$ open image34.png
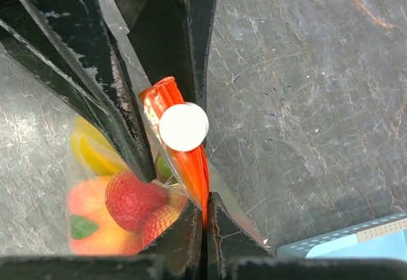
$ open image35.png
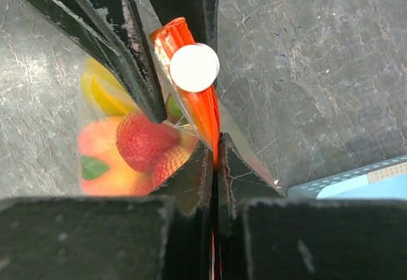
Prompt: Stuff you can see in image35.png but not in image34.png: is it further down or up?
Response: down

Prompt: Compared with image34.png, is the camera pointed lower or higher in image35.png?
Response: lower

